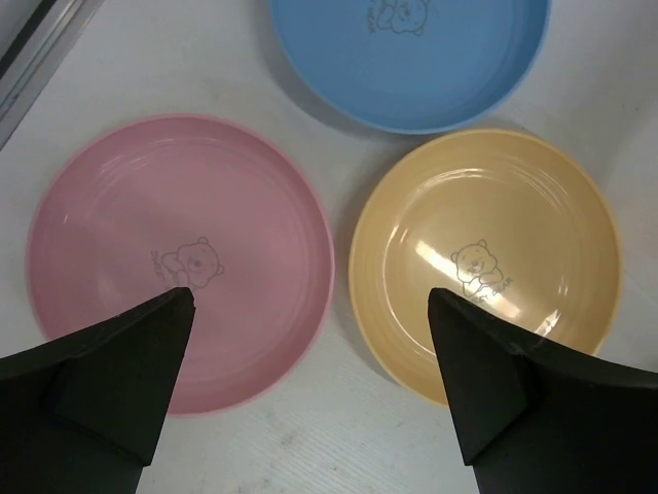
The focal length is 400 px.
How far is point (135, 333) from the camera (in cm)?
10.2
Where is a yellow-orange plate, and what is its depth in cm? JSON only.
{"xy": [483, 262], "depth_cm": 30.1}
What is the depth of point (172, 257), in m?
0.281
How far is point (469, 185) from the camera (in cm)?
29.5
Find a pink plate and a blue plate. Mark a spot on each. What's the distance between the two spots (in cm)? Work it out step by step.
Pink plate: pixel (180, 262), depth ≈ 28.2 cm
Blue plate: pixel (411, 57), depth ≈ 29.1 cm
Difference in the image plane ≈ 22.2 cm
Depth difference = 29.1 − 28.2 = 0.9 cm
Total distance = √(difference in the image plane² + depth difference²) = √(22.2² + 0.9²) = 22.2 cm
